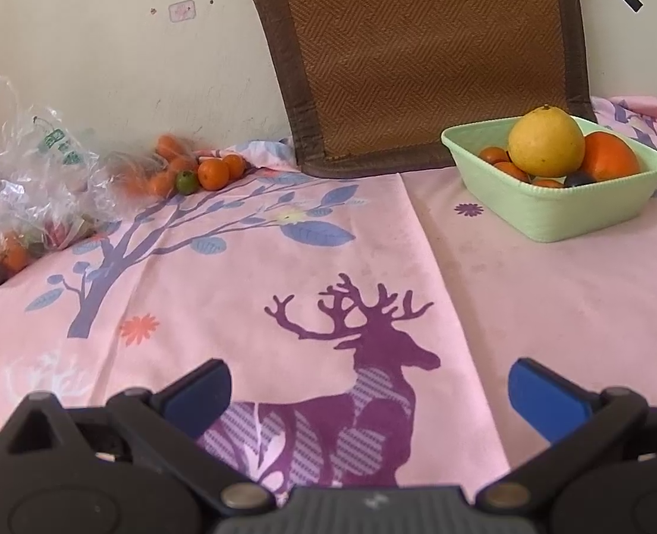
> camera distance: point (304, 322) less than the brown mat near (418, 30)?
a) Yes
b) No
a)
> I want to know how far point (248, 317) is from the camera.
a) 156 mm
b) 299 mm
b)
> what depth is the plastic bag near (13, 184) at
a) 261 mm
b) 429 mm
c) 158 mm
d) 706 mm
b)
> With point (396, 258) as zero, what's the depth of point (330, 120)?
a) 730 mm
b) 386 mm
c) 108 mm
d) 204 mm
d)
> distance camera point (34, 165)
a) 440 mm
b) 205 mm
a)
> How far does the camera sit from point (4, 289)?
a) 590 mm
b) 391 mm
c) 259 mm
d) 172 mm
b)
> Checking: how far is point (545, 215) from my camera right now?
a) 1028 mm
b) 445 mm
c) 676 mm
d) 293 mm
d)
